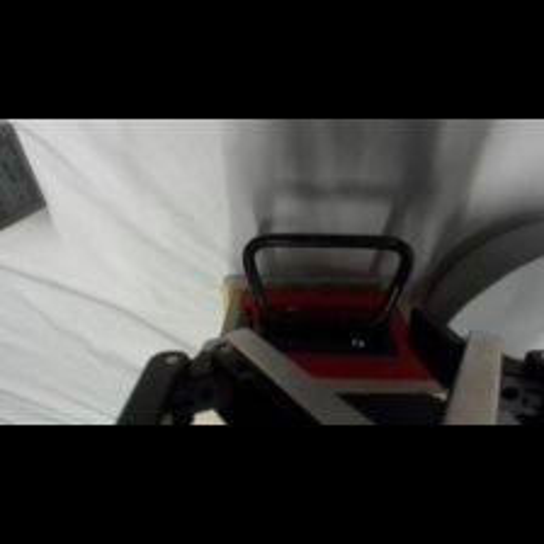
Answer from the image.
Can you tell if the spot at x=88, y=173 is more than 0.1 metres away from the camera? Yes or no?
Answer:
yes
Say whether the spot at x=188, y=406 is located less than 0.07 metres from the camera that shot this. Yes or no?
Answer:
no
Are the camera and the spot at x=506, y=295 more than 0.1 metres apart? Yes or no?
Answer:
yes
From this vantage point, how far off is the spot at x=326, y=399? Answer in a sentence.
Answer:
That's 0.077 metres.
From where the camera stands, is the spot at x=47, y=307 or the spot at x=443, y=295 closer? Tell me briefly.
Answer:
The spot at x=443, y=295, I think.
